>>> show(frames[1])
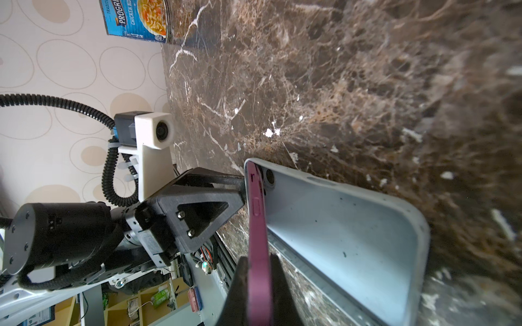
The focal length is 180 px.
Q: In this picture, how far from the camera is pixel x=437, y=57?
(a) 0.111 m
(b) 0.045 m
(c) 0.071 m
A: (c)
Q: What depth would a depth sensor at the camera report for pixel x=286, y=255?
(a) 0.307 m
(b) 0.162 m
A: (b)
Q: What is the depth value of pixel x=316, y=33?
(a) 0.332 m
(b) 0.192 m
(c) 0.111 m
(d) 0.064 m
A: (c)
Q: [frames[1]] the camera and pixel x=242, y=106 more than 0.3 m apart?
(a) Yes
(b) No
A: (b)
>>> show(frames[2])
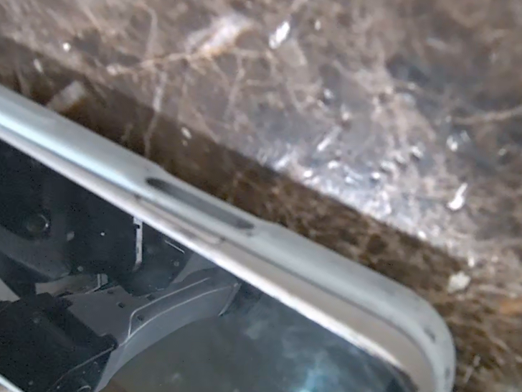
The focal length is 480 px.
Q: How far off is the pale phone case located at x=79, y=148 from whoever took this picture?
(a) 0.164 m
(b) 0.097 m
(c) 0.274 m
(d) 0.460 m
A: (b)
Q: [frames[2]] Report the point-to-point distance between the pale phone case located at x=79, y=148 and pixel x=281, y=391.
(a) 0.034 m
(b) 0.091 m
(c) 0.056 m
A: (c)
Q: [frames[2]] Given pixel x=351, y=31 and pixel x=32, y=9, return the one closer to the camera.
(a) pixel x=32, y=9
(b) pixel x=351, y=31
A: (b)
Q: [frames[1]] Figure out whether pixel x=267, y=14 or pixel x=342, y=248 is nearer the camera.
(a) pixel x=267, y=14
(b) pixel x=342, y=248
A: (b)
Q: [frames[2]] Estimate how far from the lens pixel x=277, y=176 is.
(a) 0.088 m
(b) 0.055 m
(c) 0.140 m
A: (a)
